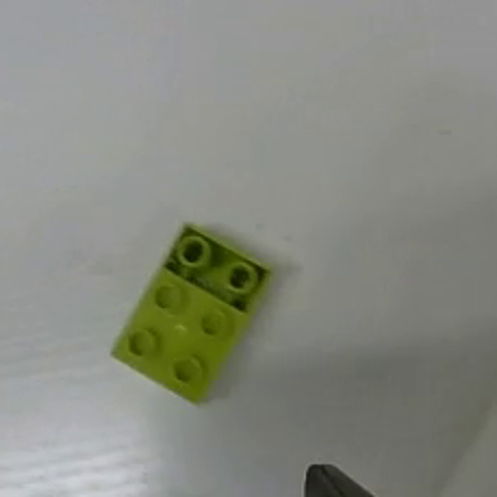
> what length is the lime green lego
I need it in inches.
1.9
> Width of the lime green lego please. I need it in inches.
1.2
